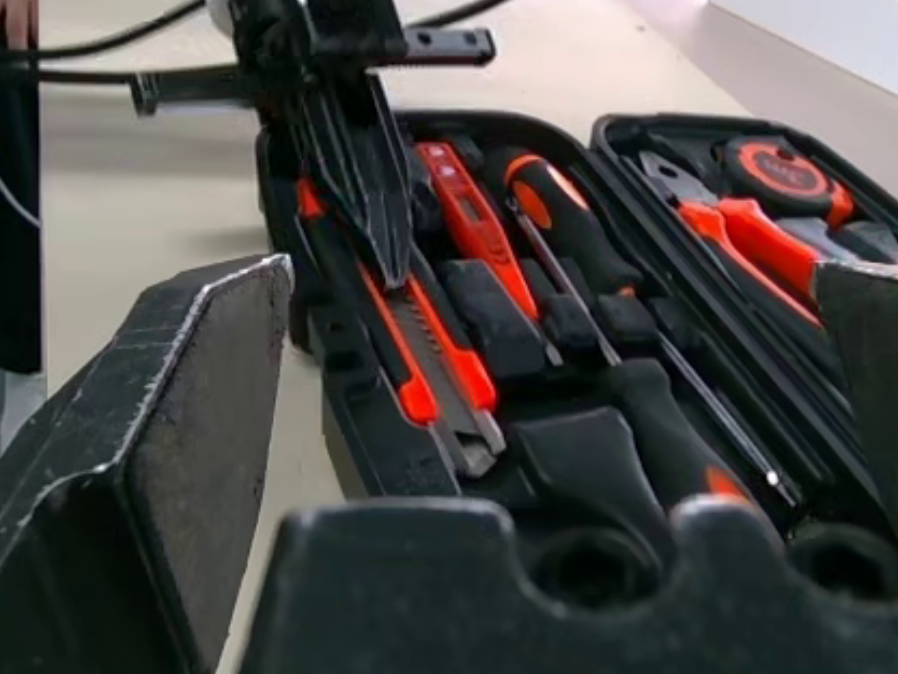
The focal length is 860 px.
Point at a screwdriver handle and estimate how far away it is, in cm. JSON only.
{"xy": [554, 203], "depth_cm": 31.8}
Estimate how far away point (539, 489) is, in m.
0.22
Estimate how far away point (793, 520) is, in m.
0.24
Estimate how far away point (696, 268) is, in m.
0.30
